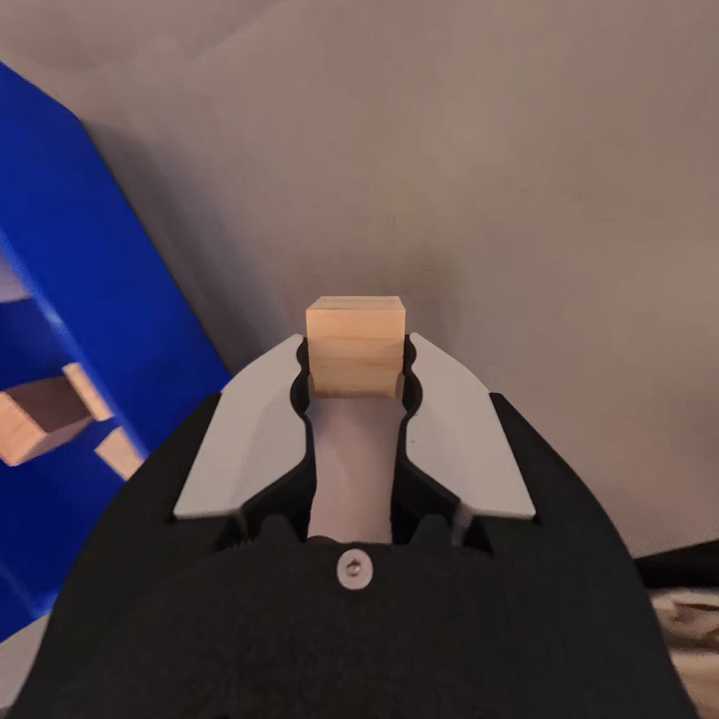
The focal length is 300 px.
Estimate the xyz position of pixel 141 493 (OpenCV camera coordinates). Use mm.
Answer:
(-46, 29, 64)

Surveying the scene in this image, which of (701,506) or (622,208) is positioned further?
(701,506)

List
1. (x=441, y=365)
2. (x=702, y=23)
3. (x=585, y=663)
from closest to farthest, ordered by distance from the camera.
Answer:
(x=585, y=663) → (x=441, y=365) → (x=702, y=23)

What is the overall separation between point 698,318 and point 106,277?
33.0 cm

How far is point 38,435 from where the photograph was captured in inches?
7.63

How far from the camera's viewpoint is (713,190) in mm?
169

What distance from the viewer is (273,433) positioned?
0.257 feet

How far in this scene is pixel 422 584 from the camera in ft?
0.15

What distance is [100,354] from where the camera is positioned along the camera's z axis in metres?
0.12

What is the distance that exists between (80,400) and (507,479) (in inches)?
11.25

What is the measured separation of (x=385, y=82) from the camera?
0.17 metres

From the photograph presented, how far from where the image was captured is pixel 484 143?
17.6cm

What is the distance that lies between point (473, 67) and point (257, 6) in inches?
5.08

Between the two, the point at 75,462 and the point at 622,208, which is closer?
the point at 622,208

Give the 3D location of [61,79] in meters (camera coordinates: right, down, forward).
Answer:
(-0.188, -0.177, 0.191)

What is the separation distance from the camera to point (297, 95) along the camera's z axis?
18.0 cm

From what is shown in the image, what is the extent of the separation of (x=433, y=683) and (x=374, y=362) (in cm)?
9.3
